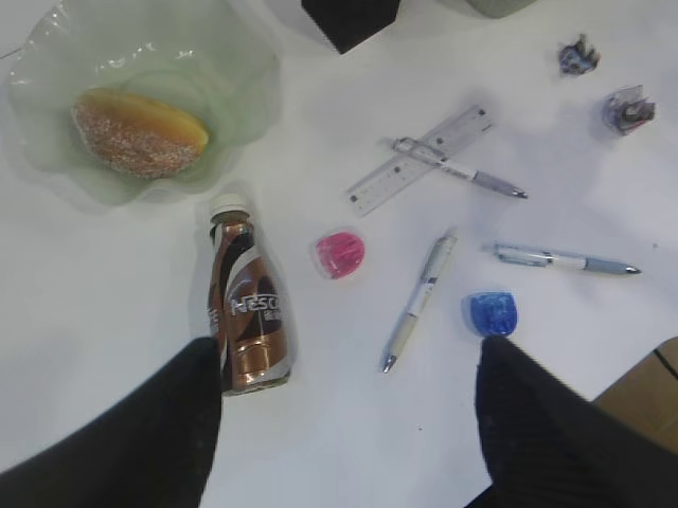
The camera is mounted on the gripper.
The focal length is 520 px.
> How deep is the bottle @ (246, 318) relative to the fingertips, in the gripper's pointing direction?
A: 62mm
B: 125mm
C: 252mm
C
> What's the left-right separation from the fingertips to the bottle @ (246, 318)?
A: left: 76mm
B: right: 76mm
A
